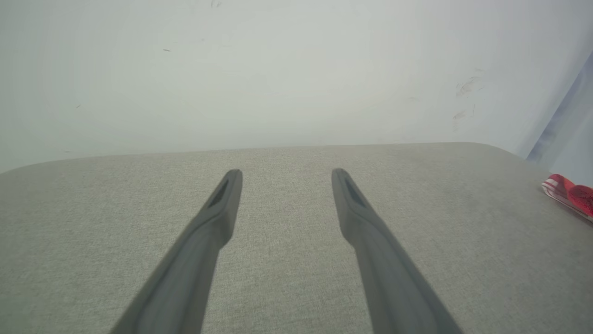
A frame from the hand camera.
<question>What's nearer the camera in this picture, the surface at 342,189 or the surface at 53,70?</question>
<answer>surface at 342,189</answer>
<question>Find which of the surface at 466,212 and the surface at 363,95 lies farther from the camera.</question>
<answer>surface at 363,95</answer>
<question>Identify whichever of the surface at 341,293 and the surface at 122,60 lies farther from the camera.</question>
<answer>surface at 122,60</answer>
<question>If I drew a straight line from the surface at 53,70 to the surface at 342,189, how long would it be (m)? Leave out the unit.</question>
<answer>0.664</answer>
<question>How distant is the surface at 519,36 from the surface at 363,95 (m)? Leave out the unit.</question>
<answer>0.516</answer>
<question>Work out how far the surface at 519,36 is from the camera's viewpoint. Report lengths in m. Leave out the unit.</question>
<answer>0.643</answer>
